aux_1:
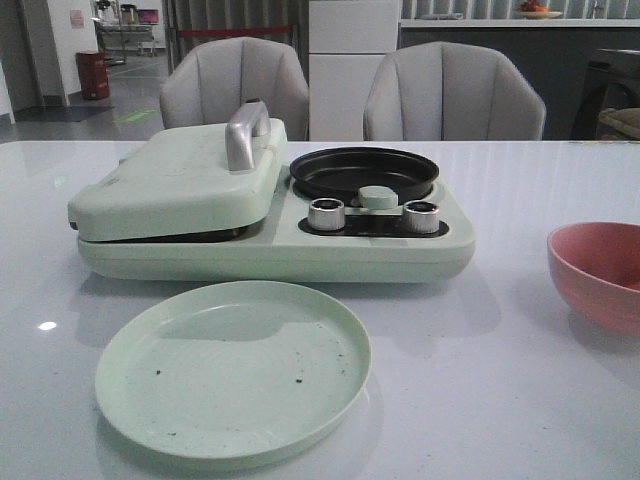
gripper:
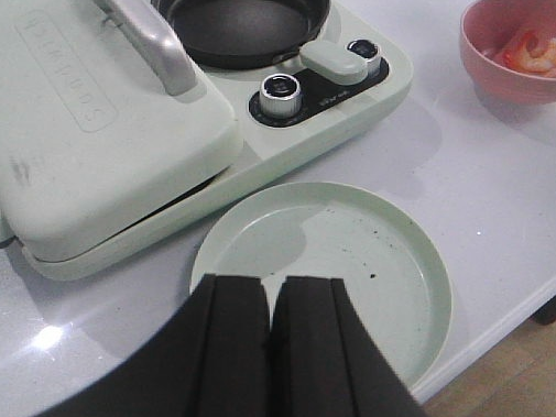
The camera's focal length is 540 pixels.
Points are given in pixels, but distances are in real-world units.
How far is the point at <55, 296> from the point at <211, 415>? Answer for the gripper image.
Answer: I'd say 36.4 centimeters.
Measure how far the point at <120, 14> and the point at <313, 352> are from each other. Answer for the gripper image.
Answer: approx 34.2 centimeters
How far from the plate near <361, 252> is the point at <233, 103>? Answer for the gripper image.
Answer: Approximately 15.8 centimeters.
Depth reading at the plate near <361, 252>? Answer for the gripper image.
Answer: Roughly 42.1 centimeters from the viewpoint.
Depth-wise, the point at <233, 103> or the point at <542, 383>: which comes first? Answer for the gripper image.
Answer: the point at <233, 103>
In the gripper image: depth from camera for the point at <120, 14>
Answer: Estimated at 37.0 centimeters.
